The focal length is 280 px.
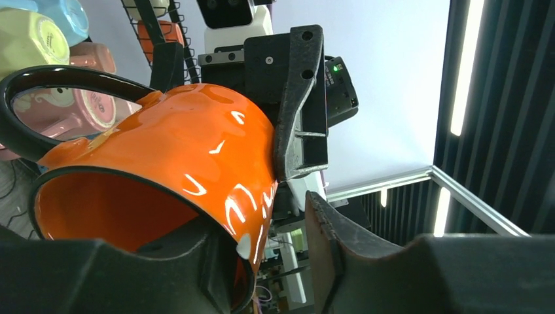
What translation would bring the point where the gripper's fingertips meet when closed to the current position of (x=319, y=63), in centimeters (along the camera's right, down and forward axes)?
(3.2, -8.5, 5.0)

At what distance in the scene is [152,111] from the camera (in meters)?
0.111

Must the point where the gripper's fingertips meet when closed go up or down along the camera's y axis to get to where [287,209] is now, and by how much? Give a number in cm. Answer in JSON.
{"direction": "down", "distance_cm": 8.7}

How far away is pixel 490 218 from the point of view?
0.878 metres

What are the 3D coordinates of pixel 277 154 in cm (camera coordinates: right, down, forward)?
(0.0, -0.2, 13.6)

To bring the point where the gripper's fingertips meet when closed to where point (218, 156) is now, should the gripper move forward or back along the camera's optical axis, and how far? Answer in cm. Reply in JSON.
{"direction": "back", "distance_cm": 4.6}

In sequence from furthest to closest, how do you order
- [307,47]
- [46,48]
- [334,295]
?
1. [46,48]
2. [307,47]
3. [334,295]

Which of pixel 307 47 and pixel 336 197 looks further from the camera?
pixel 336 197

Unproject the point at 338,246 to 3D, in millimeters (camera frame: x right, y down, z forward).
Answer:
(16, 22, 72)

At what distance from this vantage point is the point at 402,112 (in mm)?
895

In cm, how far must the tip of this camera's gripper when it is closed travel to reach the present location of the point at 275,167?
1.9

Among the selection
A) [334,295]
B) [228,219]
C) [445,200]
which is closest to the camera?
[334,295]

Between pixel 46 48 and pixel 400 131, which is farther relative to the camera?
pixel 400 131

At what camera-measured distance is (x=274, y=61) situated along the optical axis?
0.210 metres

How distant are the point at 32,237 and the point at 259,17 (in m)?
0.402

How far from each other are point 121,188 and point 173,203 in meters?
0.024

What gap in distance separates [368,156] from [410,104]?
0.688 feet

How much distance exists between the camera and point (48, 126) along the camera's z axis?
33.7cm

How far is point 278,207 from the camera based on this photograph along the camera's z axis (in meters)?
0.587

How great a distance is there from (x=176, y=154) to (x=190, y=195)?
16mm

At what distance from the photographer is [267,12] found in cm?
23.6

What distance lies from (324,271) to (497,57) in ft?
8.147

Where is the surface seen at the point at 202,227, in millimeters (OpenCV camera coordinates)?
(-24, 22, 89)

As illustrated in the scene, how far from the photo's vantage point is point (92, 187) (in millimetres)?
115

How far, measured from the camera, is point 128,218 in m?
0.128

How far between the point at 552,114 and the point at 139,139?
2321 millimetres

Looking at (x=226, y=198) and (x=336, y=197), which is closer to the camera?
(x=226, y=198)
